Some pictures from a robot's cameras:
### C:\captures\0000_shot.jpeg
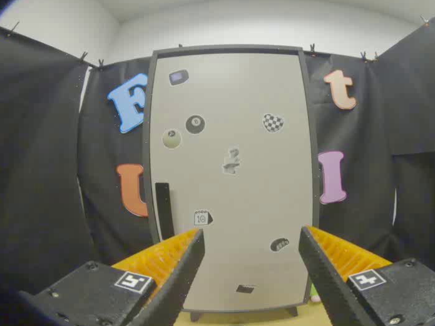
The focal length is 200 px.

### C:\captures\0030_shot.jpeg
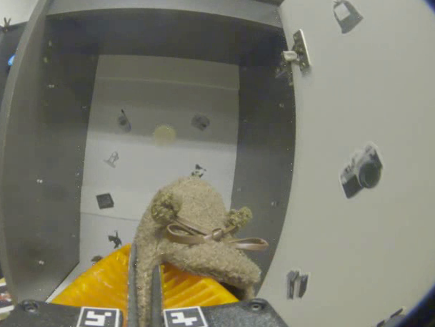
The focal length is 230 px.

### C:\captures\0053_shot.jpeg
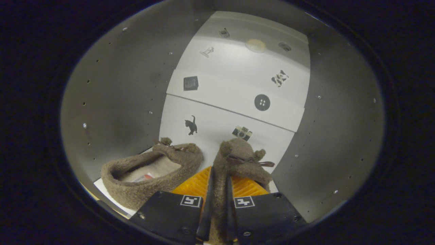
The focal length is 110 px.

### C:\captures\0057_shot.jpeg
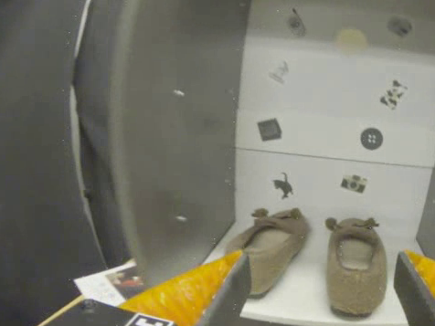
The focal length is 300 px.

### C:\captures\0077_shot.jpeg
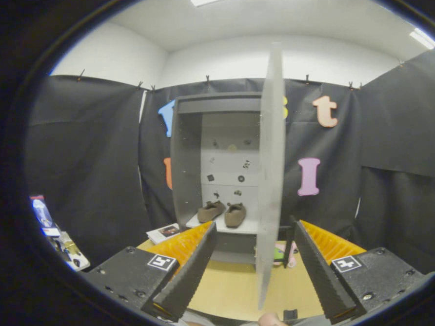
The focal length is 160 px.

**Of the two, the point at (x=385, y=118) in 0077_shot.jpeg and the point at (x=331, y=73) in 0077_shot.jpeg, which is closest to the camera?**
The point at (x=385, y=118) in 0077_shot.jpeg.

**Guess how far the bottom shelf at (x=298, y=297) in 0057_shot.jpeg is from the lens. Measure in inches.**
Its depth is about 13.7 inches.

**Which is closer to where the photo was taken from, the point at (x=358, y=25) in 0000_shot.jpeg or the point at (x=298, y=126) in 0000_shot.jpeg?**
The point at (x=298, y=126) in 0000_shot.jpeg is closer to the camera.

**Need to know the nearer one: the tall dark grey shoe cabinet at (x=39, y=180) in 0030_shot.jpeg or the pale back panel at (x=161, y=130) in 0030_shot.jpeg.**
The tall dark grey shoe cabinet is the nearer one.

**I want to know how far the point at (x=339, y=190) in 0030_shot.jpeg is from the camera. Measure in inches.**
About 7.9 inches from the camera.

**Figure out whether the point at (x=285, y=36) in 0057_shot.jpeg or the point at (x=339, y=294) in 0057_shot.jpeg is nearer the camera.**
The point at (x=339, y=294) in 0057_shot.jpeg is in front.

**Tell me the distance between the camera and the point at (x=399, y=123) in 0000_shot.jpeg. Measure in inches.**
It's about 26.4 inches away.

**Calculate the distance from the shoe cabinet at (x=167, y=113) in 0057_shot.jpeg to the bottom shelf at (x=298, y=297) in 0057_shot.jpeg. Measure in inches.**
11.9 inches or so.

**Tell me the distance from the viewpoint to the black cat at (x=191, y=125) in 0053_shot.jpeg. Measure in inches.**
10.4 inches.

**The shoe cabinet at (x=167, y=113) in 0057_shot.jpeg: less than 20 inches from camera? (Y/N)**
Y.

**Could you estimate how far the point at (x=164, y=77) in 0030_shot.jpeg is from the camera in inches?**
The point at (x=164, y=77) in 0030_shot.jpeg sits about 21.0 inches away.

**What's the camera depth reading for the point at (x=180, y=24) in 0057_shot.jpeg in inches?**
Approximately 11.5 inches.

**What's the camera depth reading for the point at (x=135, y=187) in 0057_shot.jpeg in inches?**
Roughly 10.9 inches.

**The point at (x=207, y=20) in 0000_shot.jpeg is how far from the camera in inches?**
It's roughly 53.4 inches from the lens.

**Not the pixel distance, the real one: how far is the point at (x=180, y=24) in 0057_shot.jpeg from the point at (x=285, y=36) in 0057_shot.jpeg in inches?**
Just about 9.6 inches.

